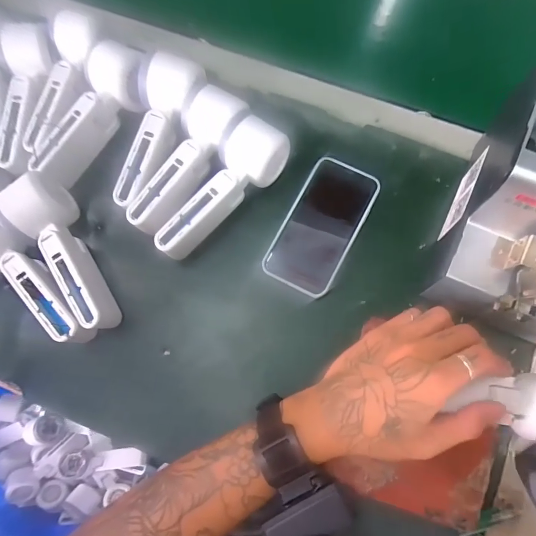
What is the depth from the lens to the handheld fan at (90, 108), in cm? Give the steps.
Opposite edges: (135, 49), (61, 186)
True span across the line of sight ≈ 16.4 cm
Apparent span = √((135 − 61)² + (186 − 49)²) = 156 px
Focal length ≈ 370 px
Distance from the camera = focal length × true span ÷ apparent span = 370 × 16.4 ÷ 156 = 38.9 cm
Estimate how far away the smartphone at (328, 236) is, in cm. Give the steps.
Opposite edges: (352, 166), (290, 286)
True span across the line of sight ≈ 14.0 cm
Apparent span = √((352 − 290)² + (286 − 166)²) = 135 px
Distance from the camera = focal length × true span ÷ apparent span = 370 × 14.0 ÷ 135 = 38.4 cm
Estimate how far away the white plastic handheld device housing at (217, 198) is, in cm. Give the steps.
Opposite edges: (274, 127), (175, 259)
True span across the line of sight ≈ 16.4 cm
Apparent span = √((274 − 175)² + (259 − 127)²) = 165 px
Distance from the camera = focal length × true span ÷ apparent span = 370 × 16.4 ÷ 165 = 36.8 cm
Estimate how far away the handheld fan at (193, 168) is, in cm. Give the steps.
Opposite edges: (228, 94), (142, 232)
True span across the line of sight ≈ 16.7 cm
Apparent span = √((228 − 142)² + (232 − 94)²) = 163 px
Distance from the camera = focal length × true span ÷ apparent span = 370 × 16.7 ÷ 163 = 37.9 cm
